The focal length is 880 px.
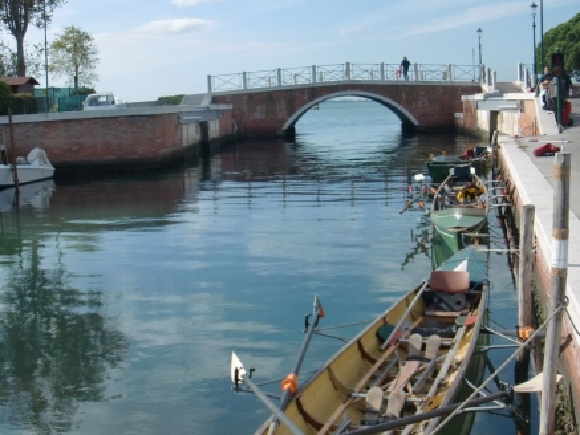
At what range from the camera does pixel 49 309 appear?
11.4 metres

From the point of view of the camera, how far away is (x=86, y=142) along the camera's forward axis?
97.1ft

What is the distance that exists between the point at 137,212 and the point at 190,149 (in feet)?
49.7

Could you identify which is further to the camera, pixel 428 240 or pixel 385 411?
pixel 428 240

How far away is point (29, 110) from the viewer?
32896 mm

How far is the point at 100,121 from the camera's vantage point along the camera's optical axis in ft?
97.1

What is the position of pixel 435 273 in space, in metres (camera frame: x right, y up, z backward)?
(1.54, -0.60, -9.25)

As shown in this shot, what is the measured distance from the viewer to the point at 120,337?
1003 centimetres

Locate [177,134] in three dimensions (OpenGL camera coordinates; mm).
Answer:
(-4272, 3139, -33155)

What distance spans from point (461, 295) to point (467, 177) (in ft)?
32.5

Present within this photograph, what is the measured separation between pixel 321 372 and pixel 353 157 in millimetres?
29531

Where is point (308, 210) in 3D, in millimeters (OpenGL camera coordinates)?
(422, 165, -19953)

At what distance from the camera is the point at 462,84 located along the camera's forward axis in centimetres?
4399

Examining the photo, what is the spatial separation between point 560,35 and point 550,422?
6914 centimetres

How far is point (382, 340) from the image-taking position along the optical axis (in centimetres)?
802

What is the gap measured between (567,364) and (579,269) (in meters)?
0.78

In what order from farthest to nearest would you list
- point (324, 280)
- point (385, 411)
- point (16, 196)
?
point (16, 196) > point (324, 280) > point (385, 411)

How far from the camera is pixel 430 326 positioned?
8700 mm

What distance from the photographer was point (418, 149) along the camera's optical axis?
35.9 meters

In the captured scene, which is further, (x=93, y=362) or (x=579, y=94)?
(x=579, y=94)

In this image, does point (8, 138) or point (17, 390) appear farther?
point (8, 138)

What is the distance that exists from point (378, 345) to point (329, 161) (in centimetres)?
2623

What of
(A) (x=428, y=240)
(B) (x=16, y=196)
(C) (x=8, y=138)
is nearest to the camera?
(A) (x=428, y=240)
